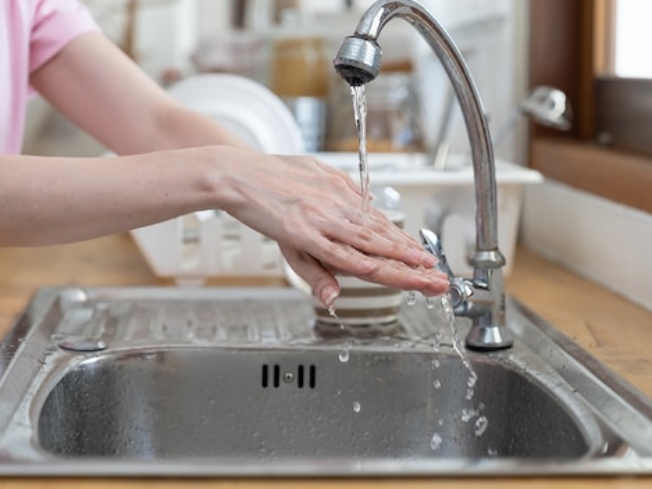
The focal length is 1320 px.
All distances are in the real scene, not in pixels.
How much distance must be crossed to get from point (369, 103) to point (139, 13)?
556mm

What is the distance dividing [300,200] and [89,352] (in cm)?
31

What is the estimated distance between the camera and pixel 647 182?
155cm

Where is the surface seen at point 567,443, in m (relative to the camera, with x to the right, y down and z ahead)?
(0.20, 0.17, 1.09)

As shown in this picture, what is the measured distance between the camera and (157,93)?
1.61 m

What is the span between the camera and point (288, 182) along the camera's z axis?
1148 millimetres

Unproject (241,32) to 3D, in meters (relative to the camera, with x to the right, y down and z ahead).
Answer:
(-0.19, -0.46, 2.91)

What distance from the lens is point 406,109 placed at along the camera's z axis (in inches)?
91.9

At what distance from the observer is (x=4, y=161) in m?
1.17

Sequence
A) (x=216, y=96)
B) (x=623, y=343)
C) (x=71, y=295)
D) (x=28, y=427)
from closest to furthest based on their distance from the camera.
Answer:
(x=28, y=427)
(x=623, y=343)
(x=71, y=295)
(x=216, y=96)

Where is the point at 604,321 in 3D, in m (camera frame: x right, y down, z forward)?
(0.30, 0.08, 1.44)

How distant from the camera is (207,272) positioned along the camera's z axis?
1714mm

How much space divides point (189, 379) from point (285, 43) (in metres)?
1.44

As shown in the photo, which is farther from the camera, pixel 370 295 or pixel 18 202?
pixel 370 295

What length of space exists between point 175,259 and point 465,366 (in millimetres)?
543

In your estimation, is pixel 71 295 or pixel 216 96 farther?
pixel 216 96

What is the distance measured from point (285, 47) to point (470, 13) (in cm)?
44

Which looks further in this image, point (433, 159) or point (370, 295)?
point (433, 159)

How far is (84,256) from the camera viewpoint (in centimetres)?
203

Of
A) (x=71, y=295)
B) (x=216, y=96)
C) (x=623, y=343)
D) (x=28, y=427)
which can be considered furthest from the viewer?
(x=216, y=96)

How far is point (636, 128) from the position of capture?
191 cm

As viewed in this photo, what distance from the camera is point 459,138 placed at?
245 cm

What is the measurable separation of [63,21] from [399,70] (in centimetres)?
115
